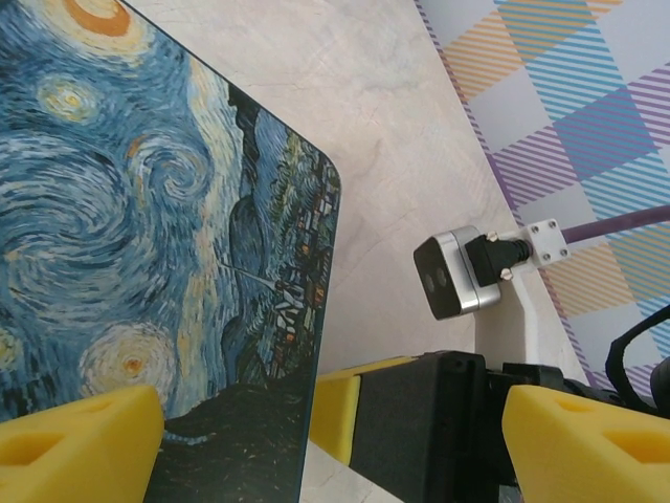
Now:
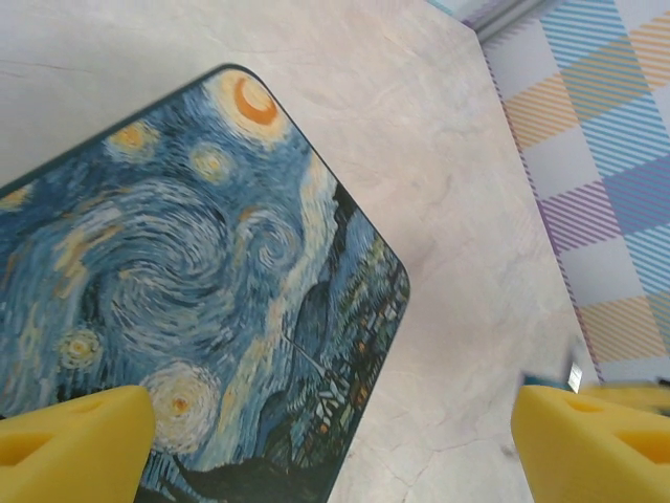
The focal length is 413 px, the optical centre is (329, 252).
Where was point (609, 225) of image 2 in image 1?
[565, 172]
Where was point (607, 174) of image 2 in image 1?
[558, 117]
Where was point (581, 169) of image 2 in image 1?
[530, 114]
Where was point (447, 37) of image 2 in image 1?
out of view
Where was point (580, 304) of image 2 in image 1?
hidden
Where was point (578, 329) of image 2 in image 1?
[542, 288]
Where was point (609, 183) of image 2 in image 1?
[561, 127]
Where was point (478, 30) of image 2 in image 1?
out of view
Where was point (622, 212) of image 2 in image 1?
[577, 156]
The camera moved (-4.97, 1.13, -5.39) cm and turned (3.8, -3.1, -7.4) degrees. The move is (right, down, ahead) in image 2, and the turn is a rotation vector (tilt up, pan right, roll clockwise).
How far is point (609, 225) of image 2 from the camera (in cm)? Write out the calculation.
Match in image 1: (565, 172)
Lens distortion: small
Without the rotation = (565, 172) rotated by (-3.8, 3.1, 7.4) degrees = (600, 231)
Parallax in x = 600 − 609 = -9 px, too small to triangulate
Depth ≈ 60.0 cm
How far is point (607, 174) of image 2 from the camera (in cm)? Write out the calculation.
Match in image 1: (558, 117)
Lens distortion: small
Without the rotation = (558, 117) rotated by (-3.8, 3.1, 7.4) degrees = (598, 175)
Parallax in x = 598 − 607 = -9 px, too small to triangulate
Depth ≈ 59.4 cm
